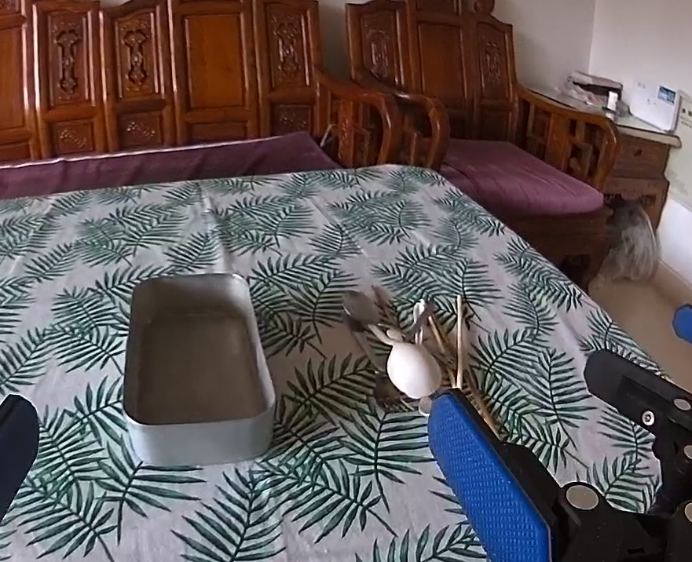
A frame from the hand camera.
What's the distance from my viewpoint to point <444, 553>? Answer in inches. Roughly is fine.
The camera is 13 inches from point <444, 553>.
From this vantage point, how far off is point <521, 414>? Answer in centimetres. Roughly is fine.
It's roughly 45 centimetres from the lens.
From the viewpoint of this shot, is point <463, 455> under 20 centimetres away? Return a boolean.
true
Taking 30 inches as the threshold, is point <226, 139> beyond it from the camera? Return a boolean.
true
